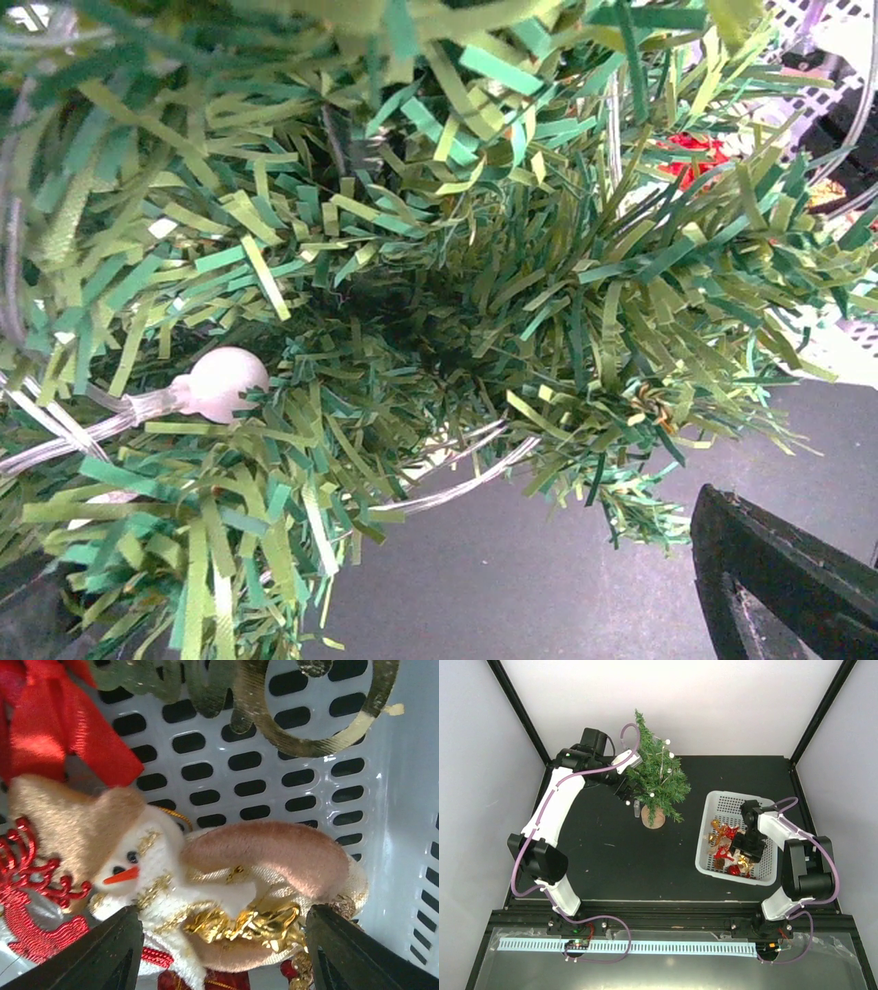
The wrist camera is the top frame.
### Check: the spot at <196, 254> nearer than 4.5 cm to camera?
No

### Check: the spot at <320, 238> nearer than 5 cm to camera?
No

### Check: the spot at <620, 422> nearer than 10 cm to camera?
Yes

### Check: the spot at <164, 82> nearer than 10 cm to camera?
Yes

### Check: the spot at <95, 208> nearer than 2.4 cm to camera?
No

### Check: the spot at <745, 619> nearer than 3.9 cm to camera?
No

